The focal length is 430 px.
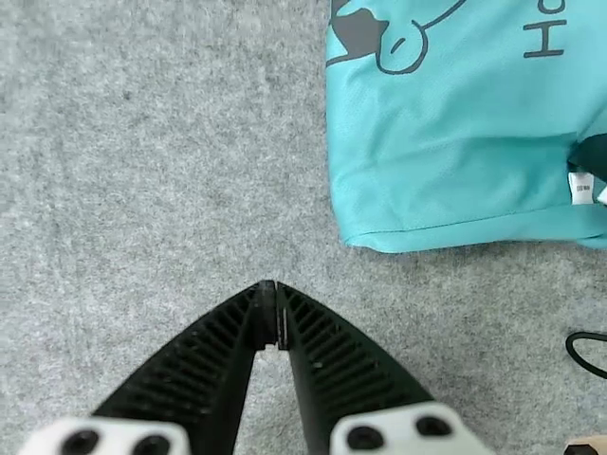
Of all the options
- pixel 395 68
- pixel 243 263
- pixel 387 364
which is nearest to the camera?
pixel 387 364

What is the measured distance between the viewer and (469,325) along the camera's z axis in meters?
0.243

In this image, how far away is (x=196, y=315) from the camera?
0.783ft

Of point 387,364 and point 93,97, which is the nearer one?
point 387,364

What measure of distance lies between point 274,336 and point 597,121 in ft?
0.646

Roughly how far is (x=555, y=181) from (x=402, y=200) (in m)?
0.076

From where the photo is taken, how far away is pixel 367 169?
0.211 m

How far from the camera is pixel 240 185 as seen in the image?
0.230 m

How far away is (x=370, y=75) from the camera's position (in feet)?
0.682

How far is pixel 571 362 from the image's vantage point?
24.6cm

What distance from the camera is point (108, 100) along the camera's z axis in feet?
0.732

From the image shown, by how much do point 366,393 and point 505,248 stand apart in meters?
0.185

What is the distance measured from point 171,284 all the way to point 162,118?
8.9 centimetres

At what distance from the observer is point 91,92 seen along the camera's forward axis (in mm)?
222

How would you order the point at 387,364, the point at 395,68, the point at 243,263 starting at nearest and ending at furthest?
the point at 387,364 < the point at 395,68 < the point at 243,263

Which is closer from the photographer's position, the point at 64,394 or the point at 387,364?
the point at 387,364

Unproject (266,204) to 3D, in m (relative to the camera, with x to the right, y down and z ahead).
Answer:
(-0.014, -0.010, 0.232)

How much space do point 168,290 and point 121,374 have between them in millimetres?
56

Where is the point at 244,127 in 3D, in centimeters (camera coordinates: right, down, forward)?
(-2.5, -5.0, 22.7)

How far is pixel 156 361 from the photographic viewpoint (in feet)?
0.311

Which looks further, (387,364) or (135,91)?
(135,91)

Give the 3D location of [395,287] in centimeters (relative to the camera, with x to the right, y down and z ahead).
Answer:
(5.7, 3.6, 23.9)
